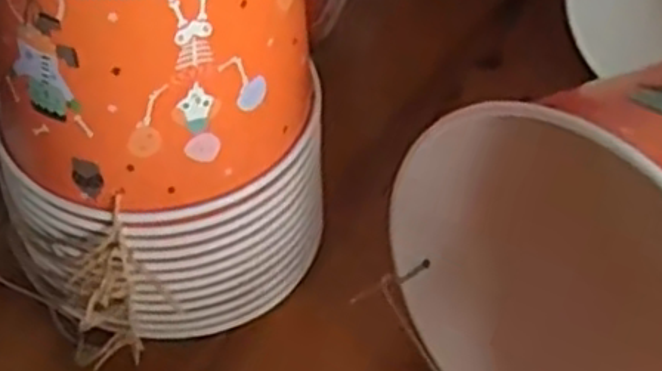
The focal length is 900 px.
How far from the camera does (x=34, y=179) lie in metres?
0.39

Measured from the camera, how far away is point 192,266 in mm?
417

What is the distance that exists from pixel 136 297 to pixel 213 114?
0.350 feet

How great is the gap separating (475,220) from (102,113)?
177mm

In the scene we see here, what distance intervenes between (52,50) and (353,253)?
8.15 inches

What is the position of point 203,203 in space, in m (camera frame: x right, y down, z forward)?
(-0.057, 0.008, 0.396)

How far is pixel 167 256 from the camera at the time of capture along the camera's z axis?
1.340 ft

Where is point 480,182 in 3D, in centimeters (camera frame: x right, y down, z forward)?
(6.5, -0.2, 42.0)

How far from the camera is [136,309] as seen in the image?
1.391 feet

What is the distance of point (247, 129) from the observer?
1.256 feet

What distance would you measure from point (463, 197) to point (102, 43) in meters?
0.18

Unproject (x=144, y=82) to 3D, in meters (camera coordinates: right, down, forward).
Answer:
(-0.073, -0.040, 0.343)

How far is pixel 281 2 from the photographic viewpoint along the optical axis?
367 mm

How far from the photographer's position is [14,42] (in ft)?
1.15

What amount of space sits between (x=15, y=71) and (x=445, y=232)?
0.21m

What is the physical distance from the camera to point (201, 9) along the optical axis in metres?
0.33

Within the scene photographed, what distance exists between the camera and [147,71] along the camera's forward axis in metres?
0.34
